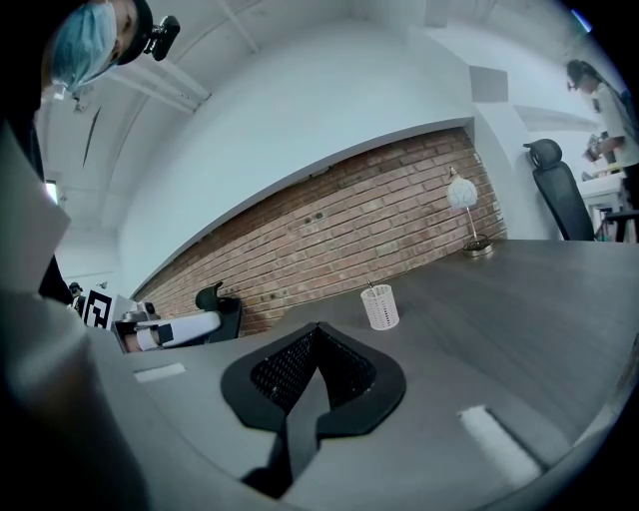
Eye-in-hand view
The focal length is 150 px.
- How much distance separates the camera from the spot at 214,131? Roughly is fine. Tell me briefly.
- 812 mm or so.
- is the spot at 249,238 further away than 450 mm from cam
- Yes.
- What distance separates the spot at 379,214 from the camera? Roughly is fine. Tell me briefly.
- Approximately 738 mm.
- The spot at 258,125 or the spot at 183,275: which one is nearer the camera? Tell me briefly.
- The spot at 258,125, it seems.
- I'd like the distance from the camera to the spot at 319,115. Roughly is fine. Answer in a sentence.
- It's 641 mm away.
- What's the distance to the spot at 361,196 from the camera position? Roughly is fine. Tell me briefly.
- Approximately 753 mm.
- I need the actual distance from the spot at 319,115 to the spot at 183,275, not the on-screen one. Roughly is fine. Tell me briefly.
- About 1730 mm apart.
